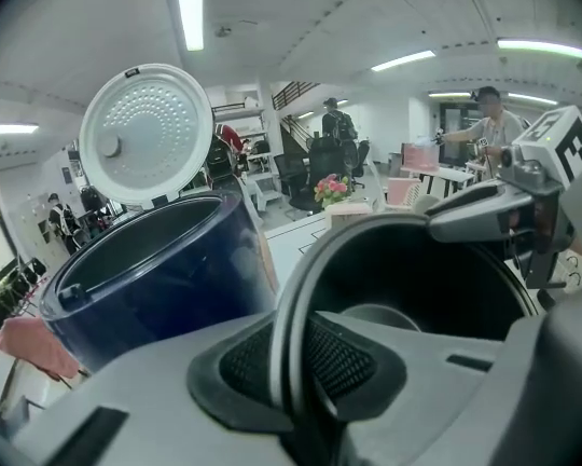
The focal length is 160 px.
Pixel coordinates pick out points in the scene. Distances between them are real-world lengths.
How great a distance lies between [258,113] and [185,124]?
3395mm

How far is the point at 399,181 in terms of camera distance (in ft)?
3.468

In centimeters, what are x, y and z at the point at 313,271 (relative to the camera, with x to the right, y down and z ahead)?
(1.5, 2.6, 10.9)

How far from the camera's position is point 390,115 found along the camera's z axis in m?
3.527

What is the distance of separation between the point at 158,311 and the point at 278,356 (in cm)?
10.4

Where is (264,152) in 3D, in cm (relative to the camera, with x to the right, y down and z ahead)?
(-51.7, -156.8, 296.7)

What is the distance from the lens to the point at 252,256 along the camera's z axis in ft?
0.543

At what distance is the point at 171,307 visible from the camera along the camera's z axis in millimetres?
111

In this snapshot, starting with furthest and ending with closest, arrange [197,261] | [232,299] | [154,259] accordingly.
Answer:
[232,299] → [197,261] → [154,259]

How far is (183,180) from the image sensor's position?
0.265m

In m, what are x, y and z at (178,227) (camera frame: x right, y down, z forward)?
(-0.197, -0.011, 0.252)

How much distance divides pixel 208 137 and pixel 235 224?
0.744ft

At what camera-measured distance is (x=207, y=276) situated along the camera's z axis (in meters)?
0.119

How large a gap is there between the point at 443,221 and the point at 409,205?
4.047 feet

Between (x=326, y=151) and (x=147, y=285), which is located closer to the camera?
(x=147, y=285)

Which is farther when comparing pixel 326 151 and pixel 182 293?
pixel 326 151

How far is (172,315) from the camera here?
11.1 centimetres

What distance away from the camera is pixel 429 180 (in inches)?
67.15

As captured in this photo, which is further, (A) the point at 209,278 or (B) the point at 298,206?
(B) the point at 298,206

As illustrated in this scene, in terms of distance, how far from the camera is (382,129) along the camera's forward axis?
386.1cm

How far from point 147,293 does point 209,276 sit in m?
0.055

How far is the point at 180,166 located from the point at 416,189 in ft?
4.508

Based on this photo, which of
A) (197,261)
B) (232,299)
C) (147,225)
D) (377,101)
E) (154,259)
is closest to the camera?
(154,259)
